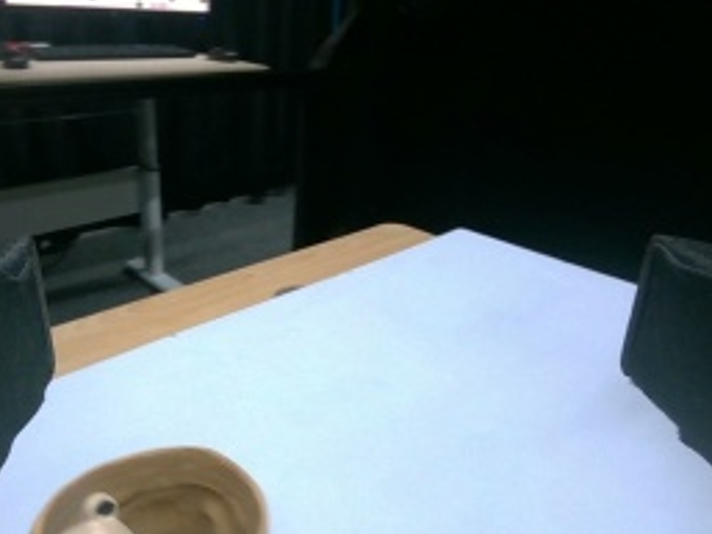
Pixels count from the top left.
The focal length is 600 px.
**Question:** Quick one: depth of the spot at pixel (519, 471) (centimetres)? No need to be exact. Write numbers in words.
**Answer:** Thirty-five centimetres

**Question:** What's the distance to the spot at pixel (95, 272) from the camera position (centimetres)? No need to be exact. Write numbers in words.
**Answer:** Two hundred three centimetres

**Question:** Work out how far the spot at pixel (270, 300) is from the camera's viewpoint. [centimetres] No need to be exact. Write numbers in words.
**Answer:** Fifty-one centimetres

